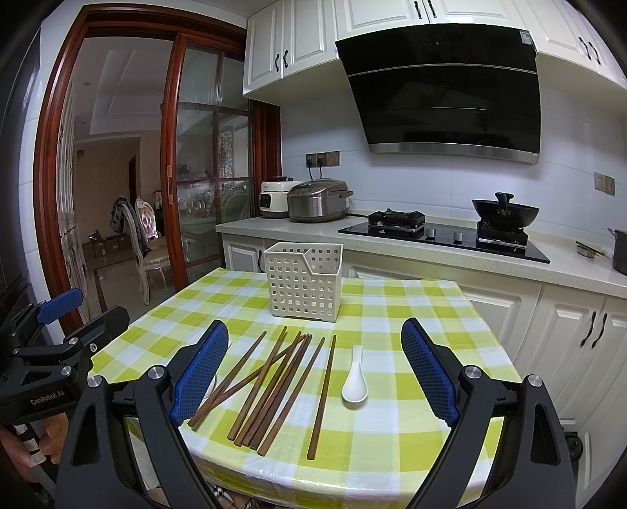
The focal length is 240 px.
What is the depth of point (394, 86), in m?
0.852
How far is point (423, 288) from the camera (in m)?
0.625
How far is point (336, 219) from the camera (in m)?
1.257
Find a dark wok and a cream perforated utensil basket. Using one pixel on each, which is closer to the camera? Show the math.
Dark wok: at (501, 214), depth ~ 64.9 cm
Cream perforated utensil basket: at (303, 273), depth ~ 46.7 cm
Comparison: 46.7 < 64.9
Closer: cream perforated utensil basket
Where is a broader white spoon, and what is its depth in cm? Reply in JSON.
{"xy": [356, 389], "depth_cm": 29.4}
